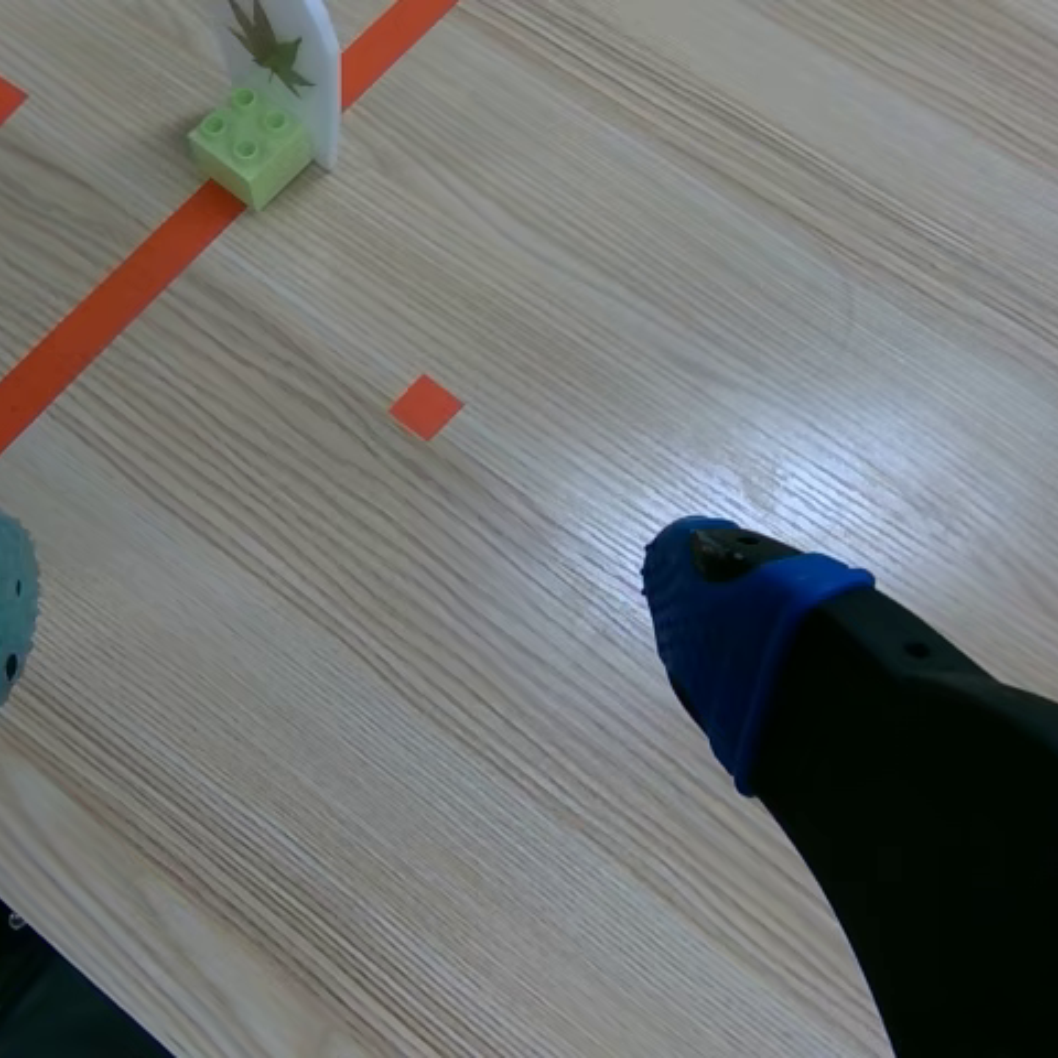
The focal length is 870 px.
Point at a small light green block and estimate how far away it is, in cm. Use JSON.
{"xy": [247, 144], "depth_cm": 32.1}
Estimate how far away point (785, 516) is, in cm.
31.0
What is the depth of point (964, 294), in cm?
34.3
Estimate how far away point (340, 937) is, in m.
0.261
